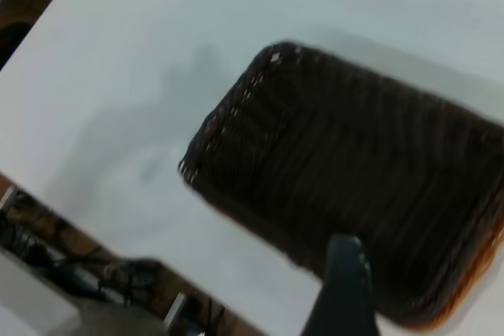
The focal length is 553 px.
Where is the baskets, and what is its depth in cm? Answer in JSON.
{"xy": [357, 171], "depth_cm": 64.0}
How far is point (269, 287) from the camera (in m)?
0.645
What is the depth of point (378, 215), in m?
0.611
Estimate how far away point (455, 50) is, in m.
0.698
